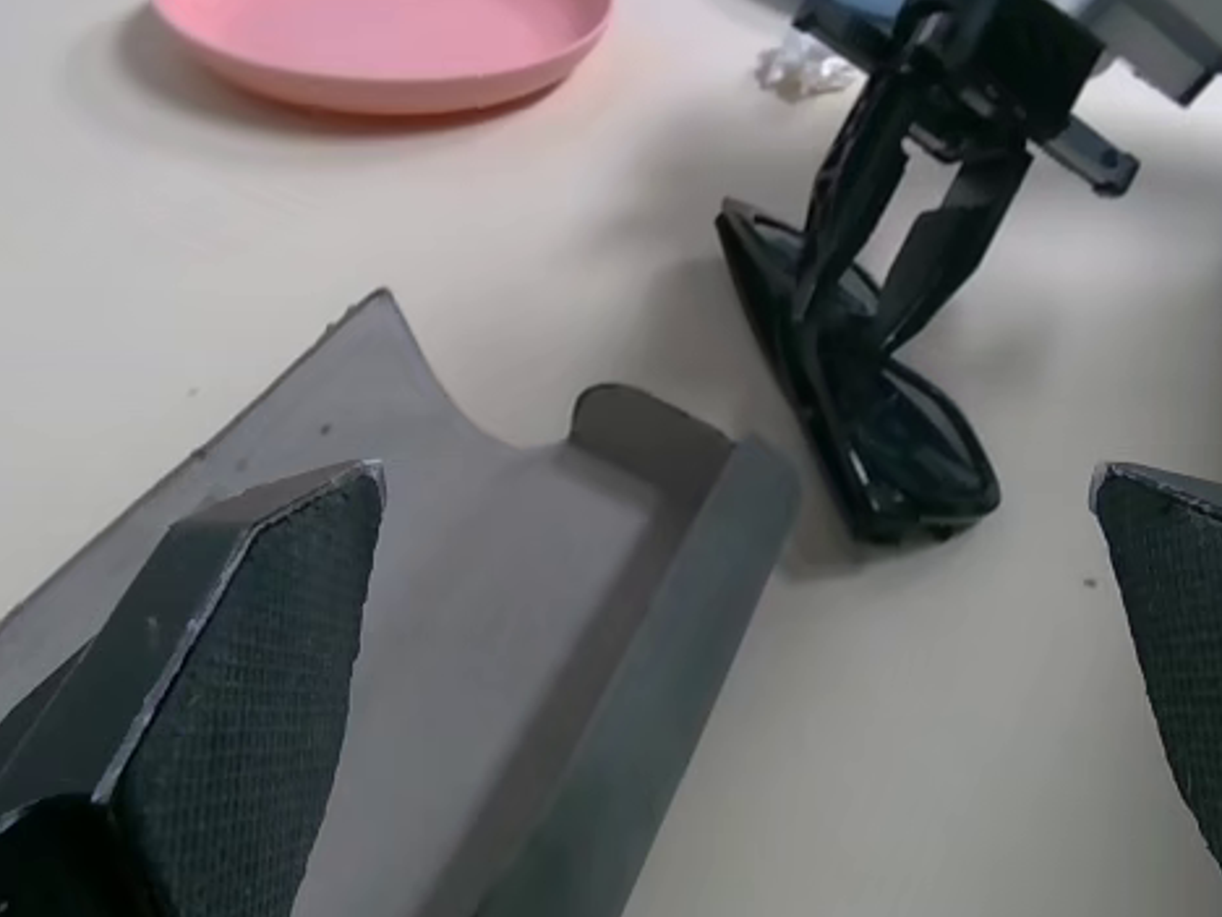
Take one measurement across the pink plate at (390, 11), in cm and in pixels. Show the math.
True size ≈ 18.0 cm
Edge pixels: (157, 11), (609, 11)
Size in the image = 609 - 157 = 452 px
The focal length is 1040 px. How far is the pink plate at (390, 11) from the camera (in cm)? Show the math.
Depth = focal length * true size / size in the image = 1040 * 18.0 / 452 = 41.4 cm
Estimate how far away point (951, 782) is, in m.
0.200
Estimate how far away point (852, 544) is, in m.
0.244
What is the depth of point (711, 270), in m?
0.329
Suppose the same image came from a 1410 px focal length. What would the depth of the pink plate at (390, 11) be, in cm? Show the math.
Depth = focal length * true size / size in the image = 1410 * 18.0 / 452 = 56.2 cm
